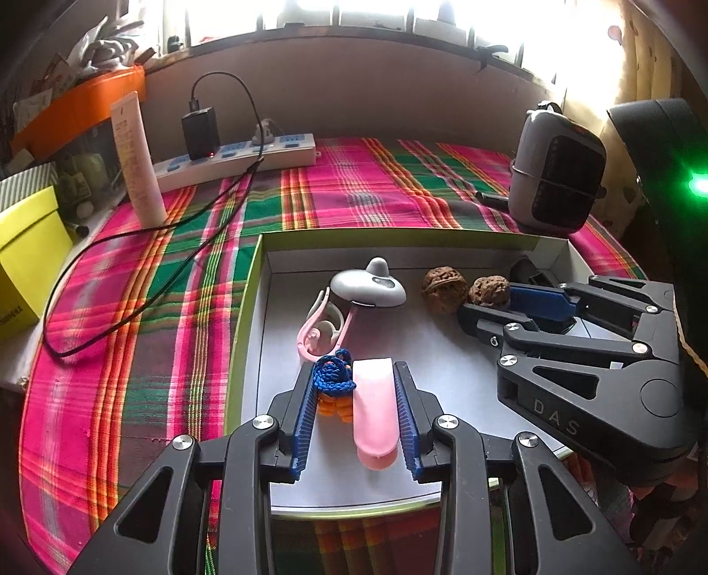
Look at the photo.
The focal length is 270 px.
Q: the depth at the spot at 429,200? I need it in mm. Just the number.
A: 251
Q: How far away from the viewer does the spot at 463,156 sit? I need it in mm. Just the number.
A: 389
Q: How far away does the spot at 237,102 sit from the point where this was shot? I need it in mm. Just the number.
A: 361
